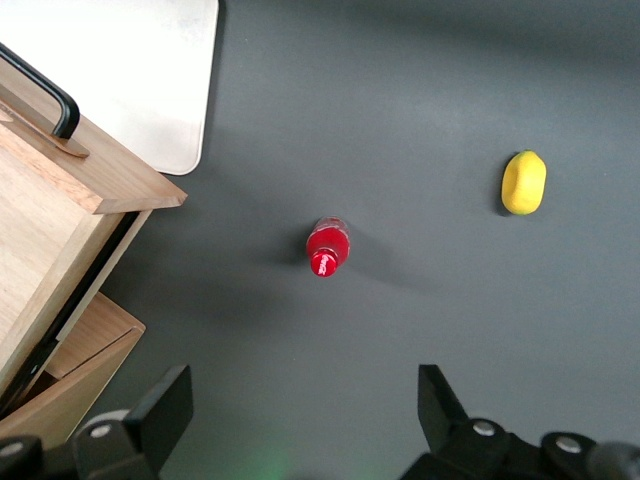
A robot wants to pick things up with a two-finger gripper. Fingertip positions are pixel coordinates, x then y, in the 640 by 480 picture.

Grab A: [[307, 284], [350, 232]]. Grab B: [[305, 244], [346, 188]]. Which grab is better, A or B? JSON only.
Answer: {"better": "A", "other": "slips"}

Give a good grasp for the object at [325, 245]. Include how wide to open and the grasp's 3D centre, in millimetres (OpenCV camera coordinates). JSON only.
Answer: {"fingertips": [[296, 249], [357, 251]], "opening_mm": 66, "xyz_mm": [2, 11, 421]}

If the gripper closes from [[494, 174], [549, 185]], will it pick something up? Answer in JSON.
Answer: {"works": true}

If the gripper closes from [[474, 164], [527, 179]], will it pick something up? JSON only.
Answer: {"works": false, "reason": "finger_hits_object"}

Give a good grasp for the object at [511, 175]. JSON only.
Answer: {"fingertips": [[497, 178], [545, 189]]}

